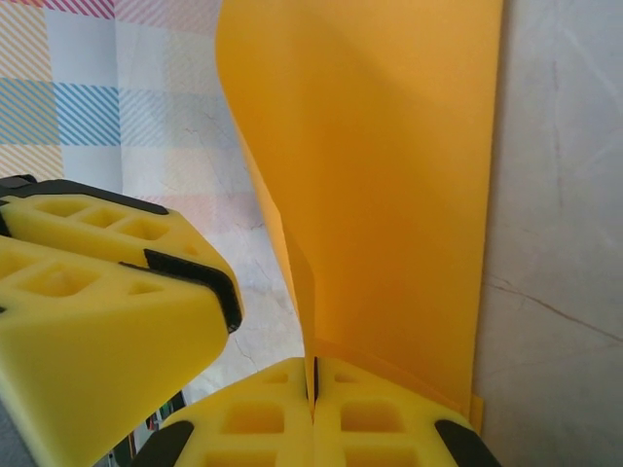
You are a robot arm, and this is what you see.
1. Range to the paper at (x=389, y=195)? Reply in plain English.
It's about 3.4 in away.
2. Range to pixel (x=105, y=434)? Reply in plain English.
It's about 2.8 in away.
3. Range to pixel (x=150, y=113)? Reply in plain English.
It's about 13.1 in away.
